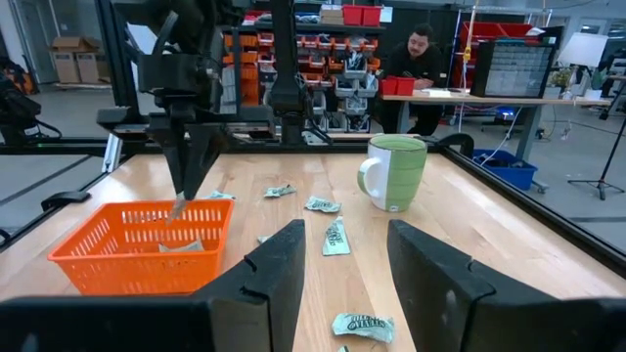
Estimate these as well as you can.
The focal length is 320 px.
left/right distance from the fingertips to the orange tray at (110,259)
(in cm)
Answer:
19.3 centimeters left.
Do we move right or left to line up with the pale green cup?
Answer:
Right.
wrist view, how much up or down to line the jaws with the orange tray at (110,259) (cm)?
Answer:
10.9 centimeters down.
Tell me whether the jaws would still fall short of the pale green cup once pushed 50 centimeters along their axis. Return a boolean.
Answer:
False
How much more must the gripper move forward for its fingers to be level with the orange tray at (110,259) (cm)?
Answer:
14.0 centimeters.
